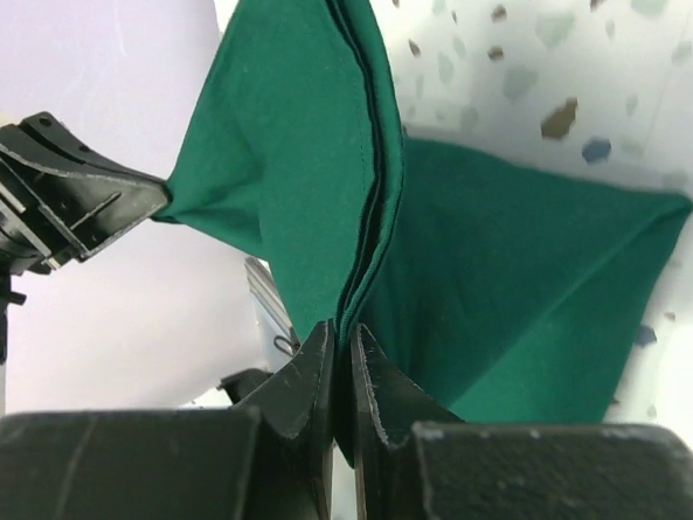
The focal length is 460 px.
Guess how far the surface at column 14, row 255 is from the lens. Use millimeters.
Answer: About 369 millimeters.
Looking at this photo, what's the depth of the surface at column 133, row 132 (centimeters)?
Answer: Depth: 67 centimeters.
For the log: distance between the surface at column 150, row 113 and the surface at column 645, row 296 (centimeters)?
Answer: About 66 centimeters, straight-line.
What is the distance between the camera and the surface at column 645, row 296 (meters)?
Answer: 0.22 meters from the camera.
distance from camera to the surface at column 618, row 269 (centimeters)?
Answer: 22 centimeters from the camera.
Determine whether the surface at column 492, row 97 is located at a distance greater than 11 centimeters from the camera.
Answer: yes
